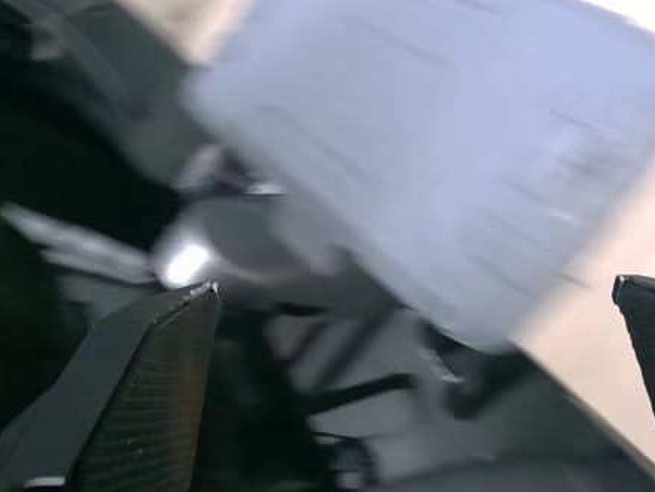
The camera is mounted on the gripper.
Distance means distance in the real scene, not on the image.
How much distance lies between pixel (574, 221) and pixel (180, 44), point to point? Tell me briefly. roughly 29.6 centimetres
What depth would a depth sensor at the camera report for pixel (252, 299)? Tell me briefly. 43.5 centimetres or so.
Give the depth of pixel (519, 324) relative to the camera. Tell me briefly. 19.4 centimetres from the camera.
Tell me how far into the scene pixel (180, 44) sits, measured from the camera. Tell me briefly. It's 38.8 centimetres away.
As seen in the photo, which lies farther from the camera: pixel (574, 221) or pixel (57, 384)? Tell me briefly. Looks like pixel (574, 221).
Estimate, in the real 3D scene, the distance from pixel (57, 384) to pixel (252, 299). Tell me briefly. Just about 37.0 centimetres.
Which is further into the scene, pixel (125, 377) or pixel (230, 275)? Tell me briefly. pixel (230, 275)
